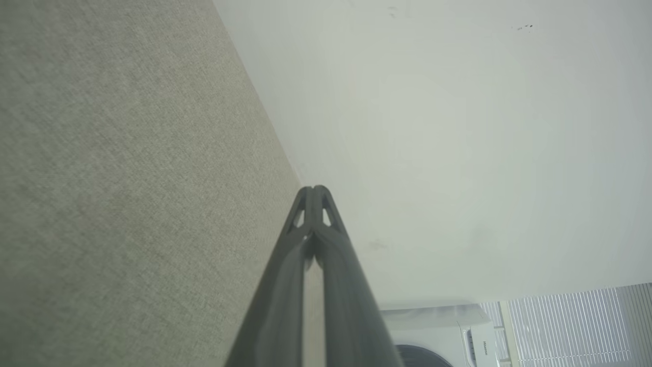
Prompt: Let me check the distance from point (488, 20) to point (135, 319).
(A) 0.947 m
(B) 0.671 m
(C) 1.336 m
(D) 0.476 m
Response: B

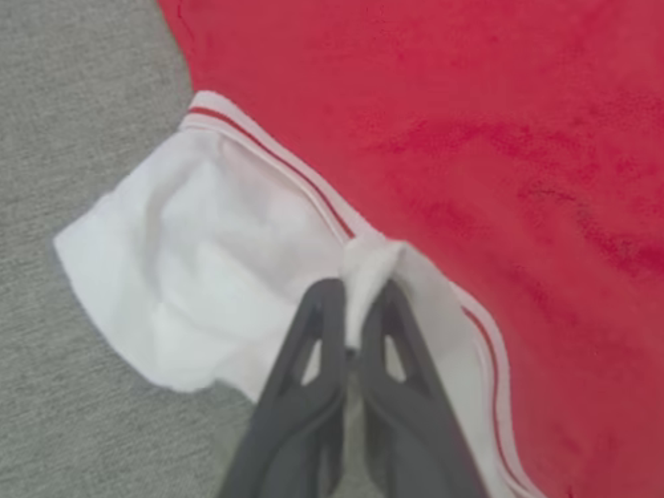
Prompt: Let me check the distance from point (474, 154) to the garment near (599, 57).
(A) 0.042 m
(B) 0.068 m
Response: B

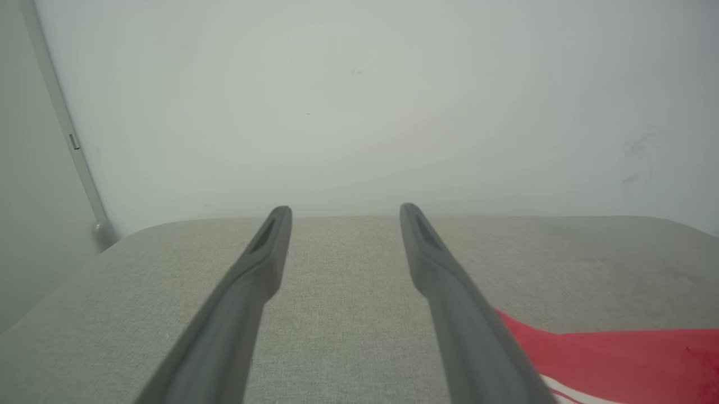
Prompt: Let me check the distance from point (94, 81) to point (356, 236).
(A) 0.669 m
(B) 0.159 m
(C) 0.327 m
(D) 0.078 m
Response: A

